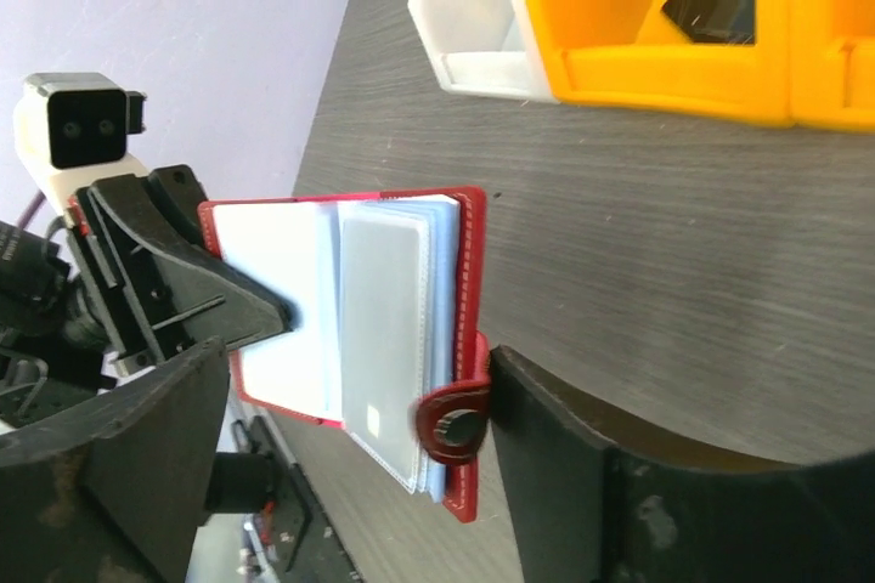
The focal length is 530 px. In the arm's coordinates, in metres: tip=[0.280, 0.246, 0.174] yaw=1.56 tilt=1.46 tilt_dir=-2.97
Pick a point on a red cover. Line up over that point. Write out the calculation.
Red cover: pixel (464, 395)
Going straight down, the gripper lands at: (419, 366)
Gap right in the image ≈ 0.023 m
Gap up in the image ≈ -0.016 m
Image right, in the arm's axes = (cos(yaw), sin(yaw)) = (cos(1.56), sin(1.56)) = (0.011, 1.000)
Image up, in the arm's axes = (-sin(yaw), cos(yaw)) = (-1.000, 0.011)
Move = gap right × image right + gap up × image up = 0.023 × (0.011, 1.000) + (-0.016) × (-1.000, 0.011) = (0.016, 0.023) m
New position = tip + move = (0.280, 0.246) + (0.016, 0.023) = (0.296, 0.269) m
Distance to move = √(0.016² + 0.023²) = 0.028 m
Already lined up (within 0.02 m)? 0.028 ≥ 0.02, so no
